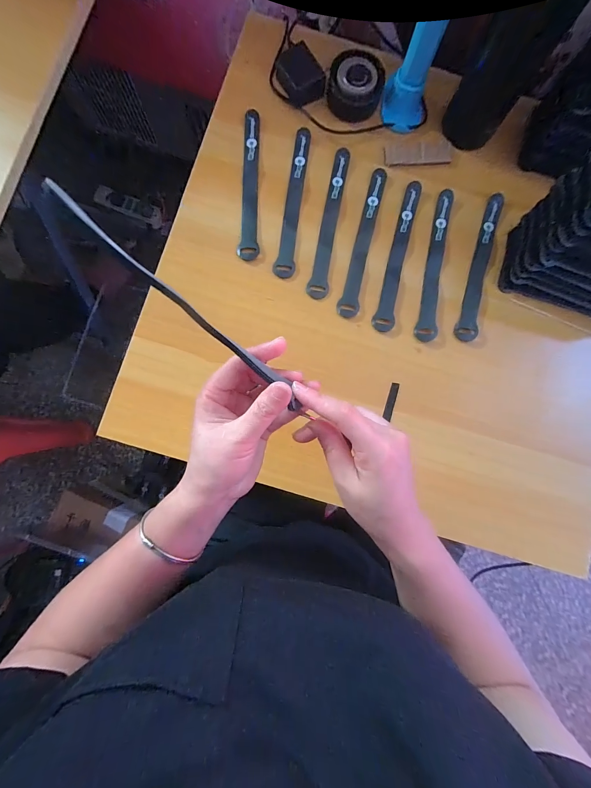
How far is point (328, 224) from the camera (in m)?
0.392
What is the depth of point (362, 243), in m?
0.390
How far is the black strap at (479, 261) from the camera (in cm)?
39.4
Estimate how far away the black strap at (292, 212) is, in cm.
39.4
